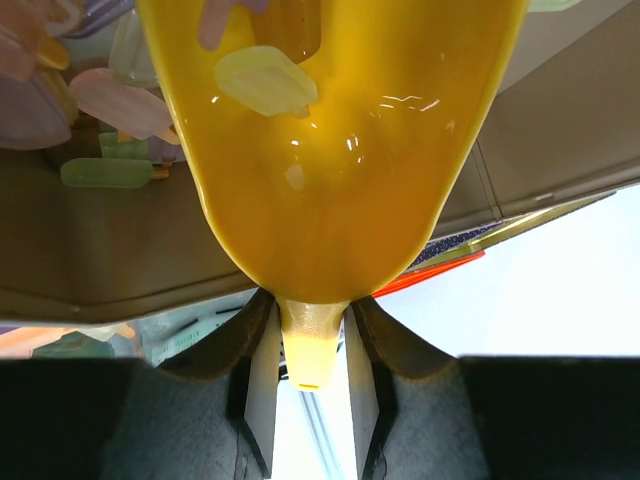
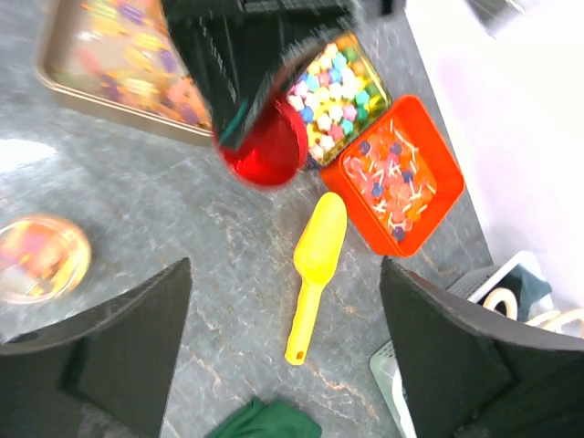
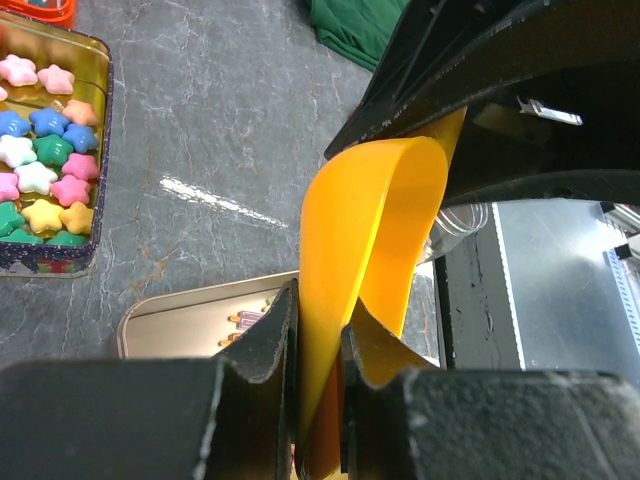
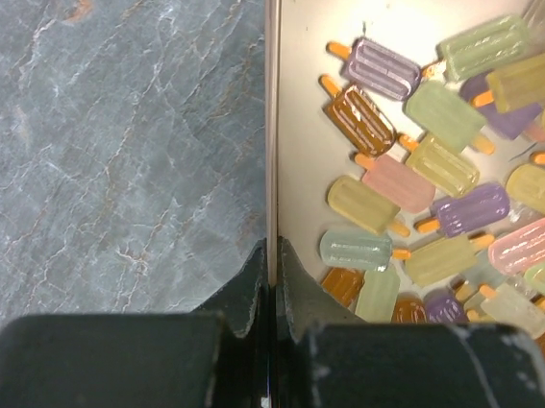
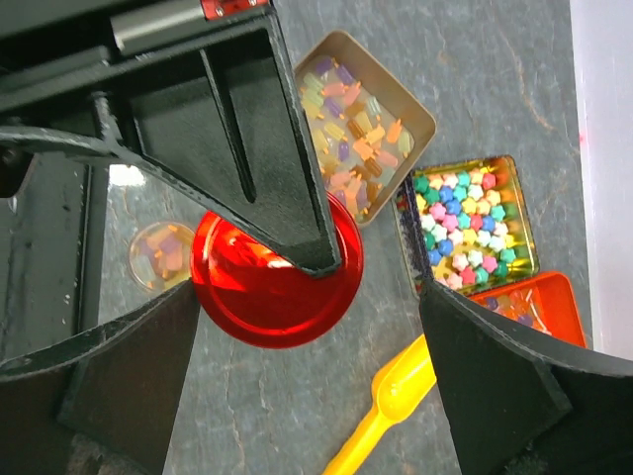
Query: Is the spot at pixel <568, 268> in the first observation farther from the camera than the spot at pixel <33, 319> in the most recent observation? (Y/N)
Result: Y.
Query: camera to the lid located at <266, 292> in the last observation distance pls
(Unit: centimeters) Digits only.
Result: 14.2
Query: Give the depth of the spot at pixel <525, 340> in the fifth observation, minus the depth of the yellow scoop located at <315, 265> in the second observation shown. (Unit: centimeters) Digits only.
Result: -36.6
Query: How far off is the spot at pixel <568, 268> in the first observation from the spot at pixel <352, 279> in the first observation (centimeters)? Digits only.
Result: 58.4
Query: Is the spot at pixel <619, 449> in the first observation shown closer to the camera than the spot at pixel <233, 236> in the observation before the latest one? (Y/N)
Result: Y.
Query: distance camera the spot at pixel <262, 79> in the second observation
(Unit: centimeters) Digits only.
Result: 17.0
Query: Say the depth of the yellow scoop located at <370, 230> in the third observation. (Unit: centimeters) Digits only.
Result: 10.8
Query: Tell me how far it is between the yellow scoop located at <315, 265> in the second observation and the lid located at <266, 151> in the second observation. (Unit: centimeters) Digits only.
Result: 26.2
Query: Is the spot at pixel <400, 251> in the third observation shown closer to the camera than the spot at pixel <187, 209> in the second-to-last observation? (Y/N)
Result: Y.
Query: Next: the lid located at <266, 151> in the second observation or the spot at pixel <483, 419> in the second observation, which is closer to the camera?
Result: spot at pixel <483, 419> in the second observation
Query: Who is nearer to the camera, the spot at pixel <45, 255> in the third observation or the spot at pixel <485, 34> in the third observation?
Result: spot at pixel <485, 34> in the third observation
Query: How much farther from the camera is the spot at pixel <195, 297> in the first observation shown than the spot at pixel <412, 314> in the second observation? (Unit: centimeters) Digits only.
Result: 5.7
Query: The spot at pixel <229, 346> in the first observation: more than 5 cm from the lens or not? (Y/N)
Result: Y.
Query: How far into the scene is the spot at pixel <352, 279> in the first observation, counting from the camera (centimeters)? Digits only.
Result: 11.5
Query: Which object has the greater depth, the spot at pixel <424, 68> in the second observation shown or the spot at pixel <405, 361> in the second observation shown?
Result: spot at pixel <424, 68> in the second observation shown
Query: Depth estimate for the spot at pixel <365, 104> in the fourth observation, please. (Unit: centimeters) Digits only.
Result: 14.8
